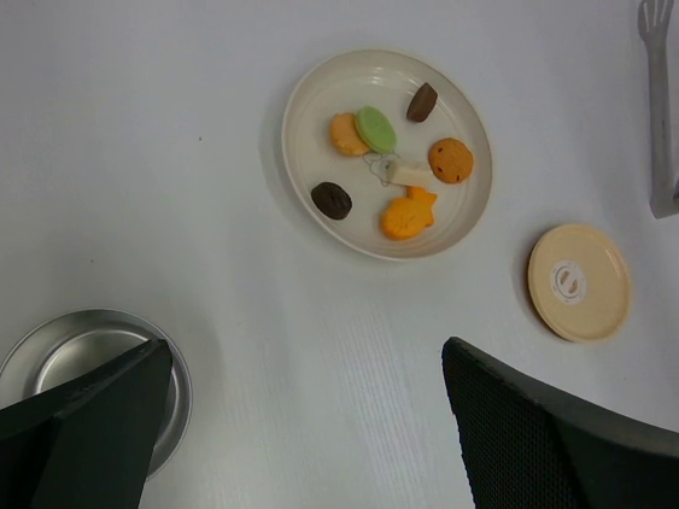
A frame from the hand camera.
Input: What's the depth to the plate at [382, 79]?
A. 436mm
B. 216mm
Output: A.
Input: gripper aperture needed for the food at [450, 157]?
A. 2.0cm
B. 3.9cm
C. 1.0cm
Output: B.
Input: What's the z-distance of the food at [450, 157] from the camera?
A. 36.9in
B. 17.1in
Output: B.
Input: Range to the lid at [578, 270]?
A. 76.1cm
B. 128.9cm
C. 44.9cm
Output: C.
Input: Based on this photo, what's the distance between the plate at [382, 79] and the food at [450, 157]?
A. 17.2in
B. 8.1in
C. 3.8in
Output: C.
